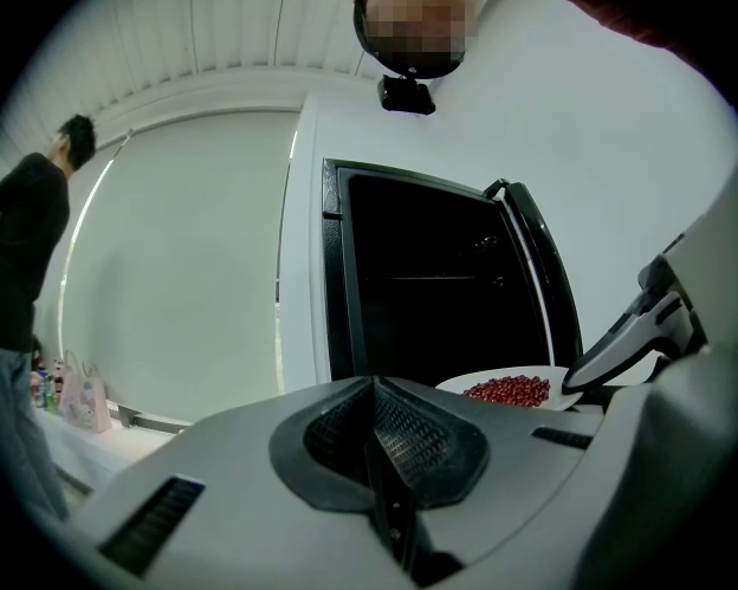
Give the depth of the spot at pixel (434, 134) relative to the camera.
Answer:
101.8 cm
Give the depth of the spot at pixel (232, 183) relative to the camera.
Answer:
68.8 cm
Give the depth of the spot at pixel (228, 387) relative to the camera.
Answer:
56.4 cm
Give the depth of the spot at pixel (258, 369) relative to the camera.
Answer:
59.7 cm
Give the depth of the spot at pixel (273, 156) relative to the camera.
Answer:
75.8 cm
